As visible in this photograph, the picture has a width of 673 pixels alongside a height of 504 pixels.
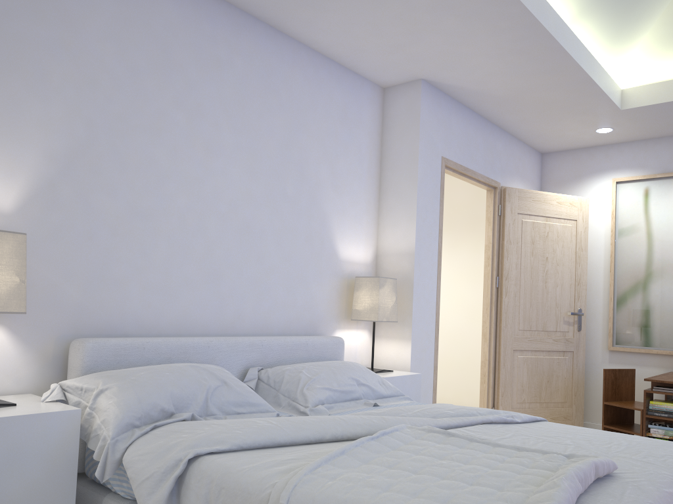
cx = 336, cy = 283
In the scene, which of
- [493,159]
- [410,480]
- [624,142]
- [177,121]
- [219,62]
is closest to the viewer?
[410,480]

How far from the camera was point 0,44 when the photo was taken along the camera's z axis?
2136 mm

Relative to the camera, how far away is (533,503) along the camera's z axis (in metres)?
1.33

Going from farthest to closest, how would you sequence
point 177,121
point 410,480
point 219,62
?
point 219,62 → point 177,121 → point 410,480

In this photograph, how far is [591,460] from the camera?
159 cm

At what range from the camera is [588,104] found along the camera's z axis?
13.5 ft

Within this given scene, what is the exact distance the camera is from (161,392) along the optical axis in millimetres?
2078

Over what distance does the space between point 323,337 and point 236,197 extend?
0.92 meters

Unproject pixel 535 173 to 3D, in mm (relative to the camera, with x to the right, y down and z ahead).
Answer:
(1813, -998, 5290)

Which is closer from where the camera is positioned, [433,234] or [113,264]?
[113,264]

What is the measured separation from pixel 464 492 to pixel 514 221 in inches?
142

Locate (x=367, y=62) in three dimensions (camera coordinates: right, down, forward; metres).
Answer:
(0.19, -1.36, 3.58)

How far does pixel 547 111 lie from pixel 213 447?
3.62 meters

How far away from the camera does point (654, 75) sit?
13.6 ft

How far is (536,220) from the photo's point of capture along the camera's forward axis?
4769 millimetres

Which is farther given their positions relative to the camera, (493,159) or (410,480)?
(493,159)

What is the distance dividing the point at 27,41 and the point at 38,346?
3.81 ft

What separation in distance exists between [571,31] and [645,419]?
2.53 m

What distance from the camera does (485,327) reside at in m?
4.65

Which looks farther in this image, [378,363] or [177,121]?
[378,363]

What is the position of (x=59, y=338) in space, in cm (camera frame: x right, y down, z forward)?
(-110, 22, 230)

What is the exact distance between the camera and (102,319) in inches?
96.1

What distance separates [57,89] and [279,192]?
4.09 ft
